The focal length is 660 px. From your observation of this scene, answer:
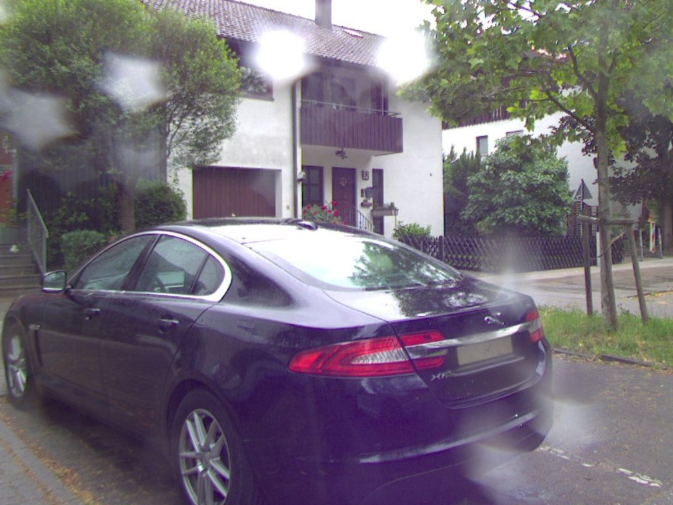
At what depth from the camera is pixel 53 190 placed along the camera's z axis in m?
13.8

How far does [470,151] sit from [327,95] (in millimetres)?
13406

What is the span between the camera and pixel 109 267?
4595mm

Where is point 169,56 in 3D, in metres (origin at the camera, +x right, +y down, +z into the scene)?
(-3.08, -3.51, 12.24)

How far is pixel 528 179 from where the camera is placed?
18898 mm

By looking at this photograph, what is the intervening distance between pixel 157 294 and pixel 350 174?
55.0 ft

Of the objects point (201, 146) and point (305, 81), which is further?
point (305, 81)

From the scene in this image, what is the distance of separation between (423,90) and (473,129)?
26.8 m

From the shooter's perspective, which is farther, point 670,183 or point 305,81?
point 670,183

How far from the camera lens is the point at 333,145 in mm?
18341

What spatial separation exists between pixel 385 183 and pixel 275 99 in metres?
5.40

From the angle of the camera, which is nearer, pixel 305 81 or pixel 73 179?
pixel 73 179

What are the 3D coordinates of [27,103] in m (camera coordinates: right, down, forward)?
(-5.78, -2.70, 12.56)

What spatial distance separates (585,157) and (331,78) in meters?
14.6

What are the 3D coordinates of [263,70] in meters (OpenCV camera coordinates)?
(-1.85, -4.51, 16.87)

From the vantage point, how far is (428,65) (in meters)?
8.03

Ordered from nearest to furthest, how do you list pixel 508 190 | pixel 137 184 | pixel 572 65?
pixel 572 65
pixel 137 184
pixel 508 190

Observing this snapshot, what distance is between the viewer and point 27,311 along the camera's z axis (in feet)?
17.2

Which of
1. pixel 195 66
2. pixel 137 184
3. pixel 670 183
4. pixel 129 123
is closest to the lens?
pixel 129 123

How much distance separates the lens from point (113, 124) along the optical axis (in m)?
10.6

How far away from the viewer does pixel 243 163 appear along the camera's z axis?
647 inches

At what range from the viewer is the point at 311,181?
19464mm

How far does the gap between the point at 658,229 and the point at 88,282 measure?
25.6m
